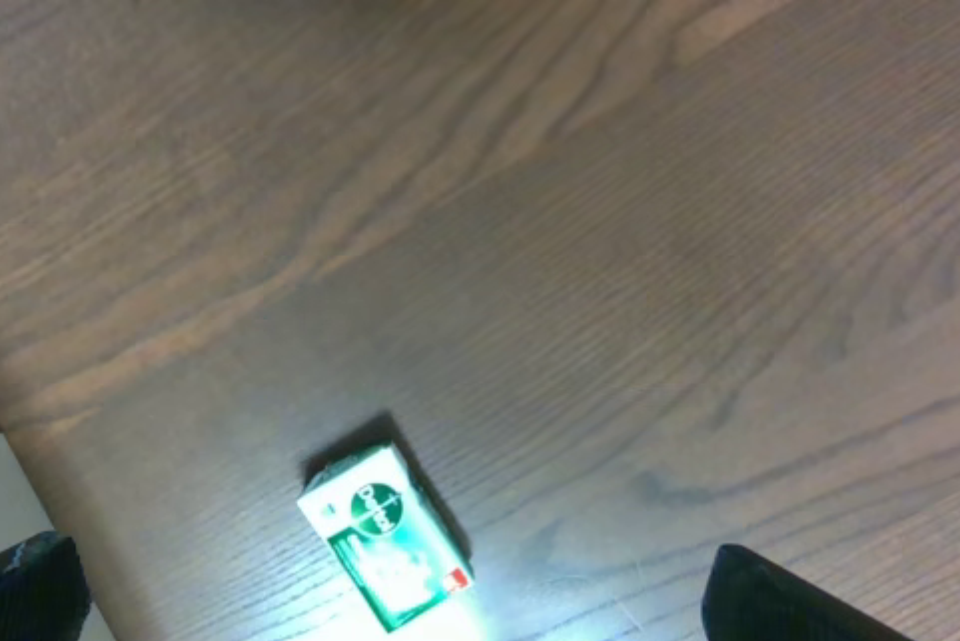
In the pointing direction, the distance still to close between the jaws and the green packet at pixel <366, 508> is 19 centimetres.
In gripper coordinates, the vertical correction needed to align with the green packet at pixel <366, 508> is 13 centimetres down.
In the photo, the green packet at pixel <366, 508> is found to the left of the gripper.
